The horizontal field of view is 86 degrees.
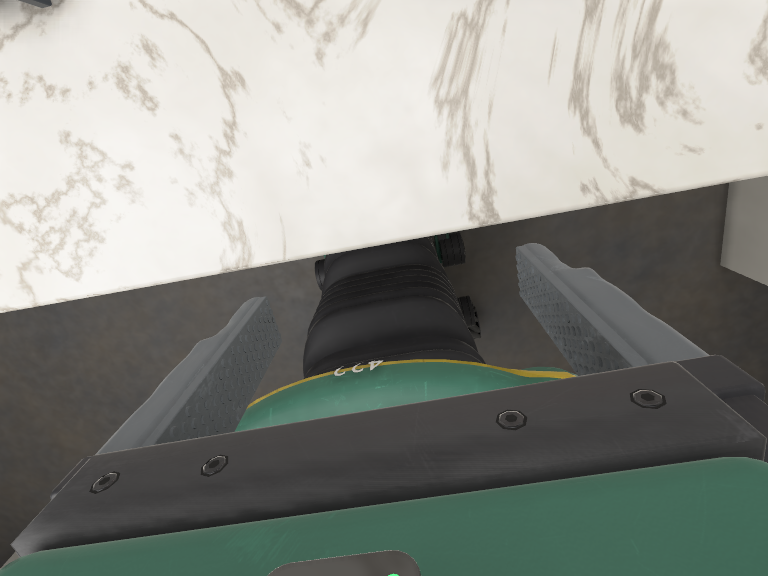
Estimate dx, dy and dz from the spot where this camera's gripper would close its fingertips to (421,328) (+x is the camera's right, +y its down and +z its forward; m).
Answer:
(0.058, 0.063, 0.494)

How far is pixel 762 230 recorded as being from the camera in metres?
1.187

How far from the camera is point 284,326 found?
150.6cm

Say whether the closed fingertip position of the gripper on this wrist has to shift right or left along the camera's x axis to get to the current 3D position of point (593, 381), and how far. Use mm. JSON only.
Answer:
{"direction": "right", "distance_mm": 31}

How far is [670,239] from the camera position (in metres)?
1.350

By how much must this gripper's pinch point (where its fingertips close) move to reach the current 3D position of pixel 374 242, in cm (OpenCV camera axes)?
(-1.6, -5.9, 31.9)

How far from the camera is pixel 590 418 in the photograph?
0.062 meters

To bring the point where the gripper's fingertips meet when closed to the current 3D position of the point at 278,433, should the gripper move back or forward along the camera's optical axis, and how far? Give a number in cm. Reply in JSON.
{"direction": "back", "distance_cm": 11.0}

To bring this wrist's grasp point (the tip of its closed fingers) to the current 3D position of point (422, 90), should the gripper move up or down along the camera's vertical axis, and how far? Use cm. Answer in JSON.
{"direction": "up", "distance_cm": 21.4}

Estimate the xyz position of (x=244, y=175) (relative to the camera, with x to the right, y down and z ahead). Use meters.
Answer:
(-0.162, -0.130, 0.479)

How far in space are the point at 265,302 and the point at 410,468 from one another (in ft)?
0.449

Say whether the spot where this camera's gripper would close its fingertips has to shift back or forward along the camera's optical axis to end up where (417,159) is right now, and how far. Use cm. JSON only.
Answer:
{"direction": "forward", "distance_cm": 28.1}

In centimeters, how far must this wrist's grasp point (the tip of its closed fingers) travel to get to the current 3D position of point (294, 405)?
30.1

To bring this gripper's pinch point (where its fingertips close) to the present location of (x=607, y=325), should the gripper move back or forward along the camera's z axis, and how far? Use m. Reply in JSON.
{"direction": "back", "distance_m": 0.081}

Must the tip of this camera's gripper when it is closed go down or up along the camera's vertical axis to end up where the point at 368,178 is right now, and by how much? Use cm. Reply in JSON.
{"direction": "up", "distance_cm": 13.0}

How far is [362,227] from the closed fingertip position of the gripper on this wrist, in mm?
322

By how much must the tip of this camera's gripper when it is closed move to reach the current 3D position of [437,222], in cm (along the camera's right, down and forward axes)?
(6.0, -8.2, 30.7)

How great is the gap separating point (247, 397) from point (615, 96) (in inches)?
18.82

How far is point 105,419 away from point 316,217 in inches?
67.29

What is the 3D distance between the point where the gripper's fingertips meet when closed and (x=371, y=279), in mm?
601
